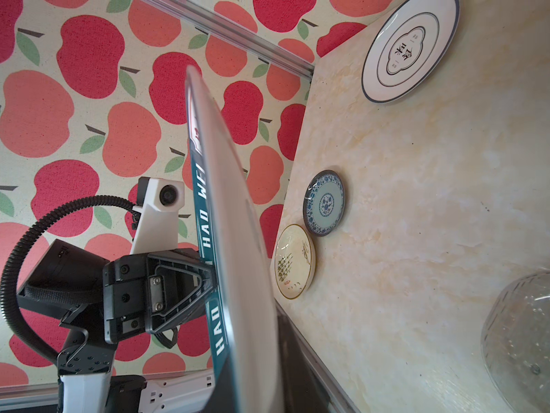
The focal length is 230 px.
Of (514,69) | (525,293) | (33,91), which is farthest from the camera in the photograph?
(33,91)

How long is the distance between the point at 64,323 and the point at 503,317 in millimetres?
486

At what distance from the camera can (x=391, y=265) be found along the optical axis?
0.40 metres

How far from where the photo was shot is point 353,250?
473mm

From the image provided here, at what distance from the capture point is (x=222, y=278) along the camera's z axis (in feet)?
0.25

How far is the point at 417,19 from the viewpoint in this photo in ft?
1.36

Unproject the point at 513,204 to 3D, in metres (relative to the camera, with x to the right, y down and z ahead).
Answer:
(0.270, -0.002, 0.278)

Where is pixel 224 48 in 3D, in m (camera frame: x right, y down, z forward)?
(-0.153, -0.452, 0.679)

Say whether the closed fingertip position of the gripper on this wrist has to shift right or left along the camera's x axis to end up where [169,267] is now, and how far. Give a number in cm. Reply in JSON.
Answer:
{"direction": "left", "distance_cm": 9.0}

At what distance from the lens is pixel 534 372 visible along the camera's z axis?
0.25m

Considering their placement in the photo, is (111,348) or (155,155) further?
(155,155)

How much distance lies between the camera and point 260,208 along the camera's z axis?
80.1cm

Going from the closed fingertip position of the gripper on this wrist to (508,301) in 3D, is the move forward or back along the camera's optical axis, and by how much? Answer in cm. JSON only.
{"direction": "forward", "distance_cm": 17.3}

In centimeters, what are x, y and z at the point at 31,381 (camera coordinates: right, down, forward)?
(-65.2, 43.6, 60.3)

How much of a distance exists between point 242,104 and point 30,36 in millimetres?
520

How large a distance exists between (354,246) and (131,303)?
0.39 metres

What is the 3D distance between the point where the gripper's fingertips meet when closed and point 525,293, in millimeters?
316

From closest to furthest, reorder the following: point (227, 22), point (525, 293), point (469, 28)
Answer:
point (525, 293) < point (469, 28) < point (227, 22)

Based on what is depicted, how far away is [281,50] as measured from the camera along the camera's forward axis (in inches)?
28.37

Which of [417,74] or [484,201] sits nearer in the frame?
[484,201]

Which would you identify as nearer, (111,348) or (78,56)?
(111,348)

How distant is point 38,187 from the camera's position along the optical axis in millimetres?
538

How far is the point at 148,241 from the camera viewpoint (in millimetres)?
241

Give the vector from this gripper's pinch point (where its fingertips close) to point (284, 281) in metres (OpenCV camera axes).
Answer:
(0.032, 0.145, 0.556)

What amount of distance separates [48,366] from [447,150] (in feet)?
3.37

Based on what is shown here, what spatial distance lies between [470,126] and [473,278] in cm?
18.9

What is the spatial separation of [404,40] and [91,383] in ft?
2.33
